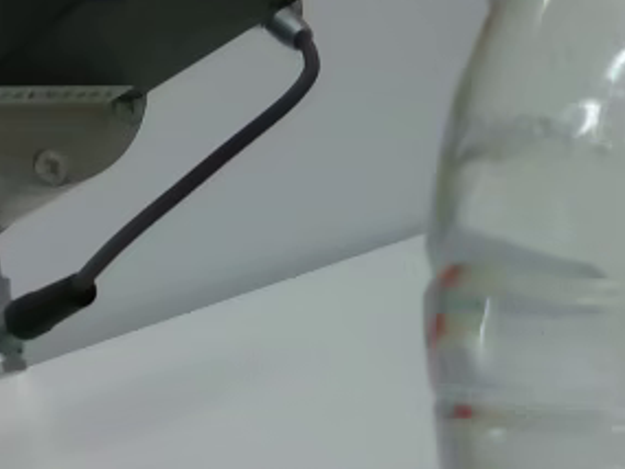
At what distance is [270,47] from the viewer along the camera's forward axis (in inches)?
29.97

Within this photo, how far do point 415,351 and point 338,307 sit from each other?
0.083 meters

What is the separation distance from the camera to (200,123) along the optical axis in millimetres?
763

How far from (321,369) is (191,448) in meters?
0.084

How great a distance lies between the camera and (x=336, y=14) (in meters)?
0.766

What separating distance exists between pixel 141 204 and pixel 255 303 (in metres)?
0.087

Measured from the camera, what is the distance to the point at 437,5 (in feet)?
2.565

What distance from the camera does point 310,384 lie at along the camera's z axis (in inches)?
26.18

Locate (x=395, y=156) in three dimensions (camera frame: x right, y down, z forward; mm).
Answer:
(51, -47, 805)

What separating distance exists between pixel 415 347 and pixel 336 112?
171mm

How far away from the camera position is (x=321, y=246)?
0.810m

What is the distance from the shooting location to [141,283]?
78.4 centimetres

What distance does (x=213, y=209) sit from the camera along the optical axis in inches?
30.77

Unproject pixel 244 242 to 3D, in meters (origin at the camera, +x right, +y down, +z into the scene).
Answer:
(-0.040, 0.005, 0.794)

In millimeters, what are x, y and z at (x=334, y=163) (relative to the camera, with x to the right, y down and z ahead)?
(13, -43, 795)

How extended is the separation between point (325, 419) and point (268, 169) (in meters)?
0.203

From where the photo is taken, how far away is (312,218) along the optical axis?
802mm
